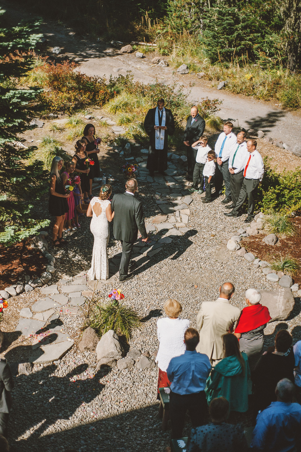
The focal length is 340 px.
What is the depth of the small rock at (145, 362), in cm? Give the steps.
Endpoints: (136, 364), (155, 364)
True size ≈ 28.0 cm
Size in pixels = 155 − 136 = 19 px
Distance from the camera = focal length × true size / size in pixels = 340 × 28.0 / 19 = 501.1 cm
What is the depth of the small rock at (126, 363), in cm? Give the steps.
Endpoints: (117, 366), (134, 360)
True size ≈ 26.4 cm
Size in pixels = √((134 − 117)² + (366 − 360)²) = 18 px
Distance from the camera = focal length × true size / size in pixels = 340 × 26.4 / 18 = 498.7 cm
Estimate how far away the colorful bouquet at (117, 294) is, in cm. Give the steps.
Endpoints: (108, 295), (124, 295)
True size ≈ 25.8 cm
Size in pixels = 124 − 108 = 16 px
Distance from the camera = focal length × true size / size in pixels = 340 × 25.8 / 16 = 548.2 cm
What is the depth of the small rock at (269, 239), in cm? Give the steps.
Endpoints: (265, 243), (274, 234)
True size ≈ 28.2 cm
Size in pixels = √((274 − 265)² + (243 − 234)²) = 13 px
Distance from the camera = focal length × true size / size in pixels = 340 × 28.2 / 13 = 737.5 cm
